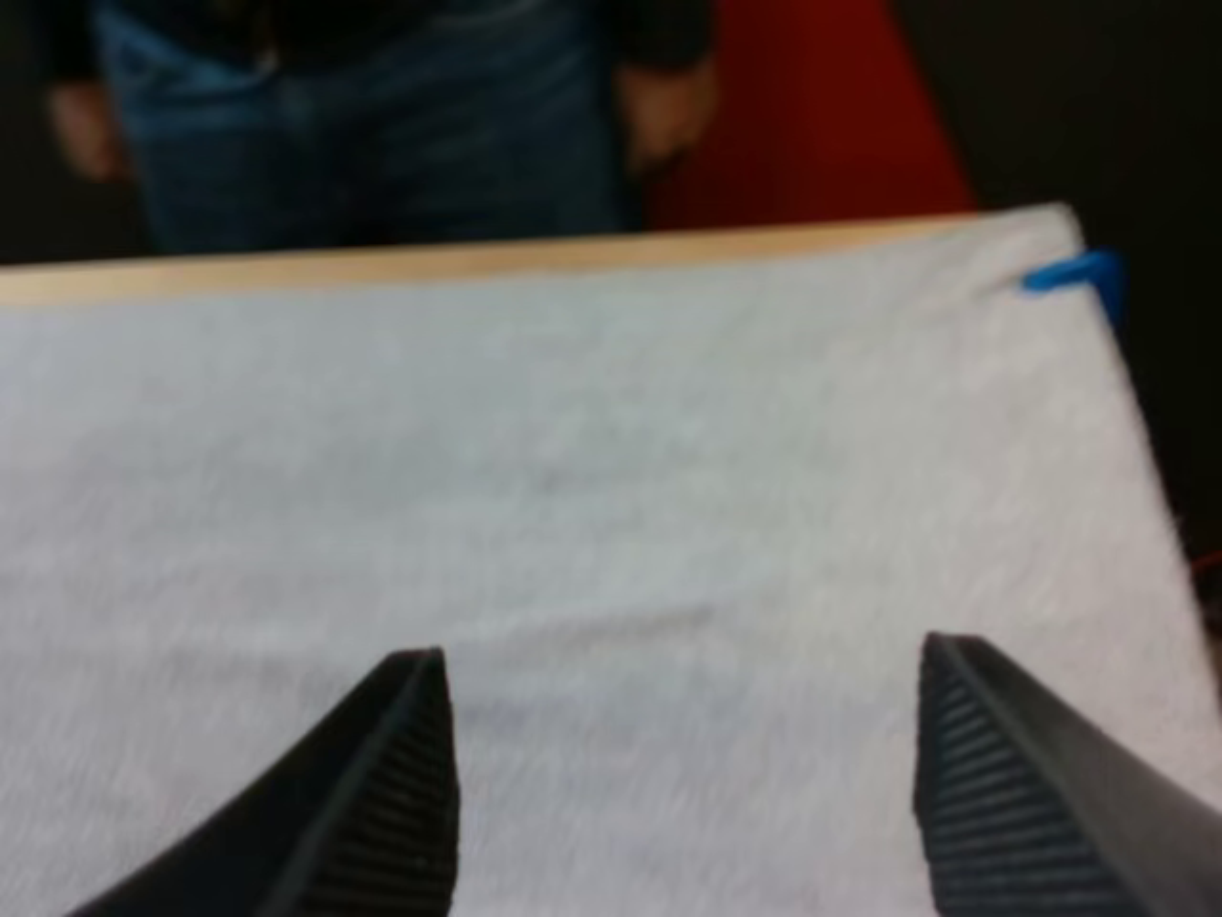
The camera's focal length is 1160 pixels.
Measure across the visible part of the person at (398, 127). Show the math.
Actual span ≈ 52.8 cm
Edge pixels: (54, 127), (703, 127)
Span in pixels = 703 − 54 = 649 px
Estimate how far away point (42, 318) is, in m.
0.795
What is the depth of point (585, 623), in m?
0.542
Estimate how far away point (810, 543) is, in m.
0.560
